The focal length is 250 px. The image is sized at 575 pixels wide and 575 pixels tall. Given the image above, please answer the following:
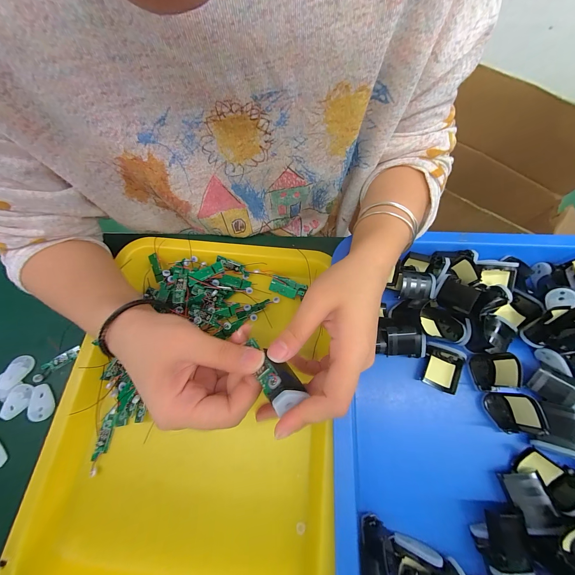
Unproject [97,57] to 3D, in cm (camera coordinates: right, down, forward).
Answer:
(-11.8, -14.3, 15.5)

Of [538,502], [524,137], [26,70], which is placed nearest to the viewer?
[26,70]

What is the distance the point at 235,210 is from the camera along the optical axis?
0.284 m

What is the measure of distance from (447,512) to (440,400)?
91 mm

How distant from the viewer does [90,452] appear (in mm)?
245

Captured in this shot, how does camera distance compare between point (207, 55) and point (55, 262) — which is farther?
point (55, 262)

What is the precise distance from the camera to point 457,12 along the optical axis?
17.3 cm

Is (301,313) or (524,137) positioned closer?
(301,313)

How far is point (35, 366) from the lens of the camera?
27.5cm

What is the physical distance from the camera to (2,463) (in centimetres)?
24.7

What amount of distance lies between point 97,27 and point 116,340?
0.616ft

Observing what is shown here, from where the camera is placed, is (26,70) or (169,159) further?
(169,159)

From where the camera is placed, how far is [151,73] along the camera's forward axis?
16.6 cm

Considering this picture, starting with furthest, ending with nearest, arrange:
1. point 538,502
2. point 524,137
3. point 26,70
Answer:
point 524,137
point 538,502
point 26,70

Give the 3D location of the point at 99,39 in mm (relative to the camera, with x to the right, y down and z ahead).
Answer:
(-112, -148, 148)

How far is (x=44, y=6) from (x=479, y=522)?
1.541 feet

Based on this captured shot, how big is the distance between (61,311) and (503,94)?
1.101m

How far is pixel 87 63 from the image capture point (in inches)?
6.06

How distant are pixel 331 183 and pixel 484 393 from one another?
269 millimetres

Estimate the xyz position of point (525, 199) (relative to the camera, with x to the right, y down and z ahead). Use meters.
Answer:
(0.745, -0.276, 0.778)

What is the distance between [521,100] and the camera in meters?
0.680

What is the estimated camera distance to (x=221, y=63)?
165 millimetres

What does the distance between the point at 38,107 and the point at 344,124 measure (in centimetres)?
22.8
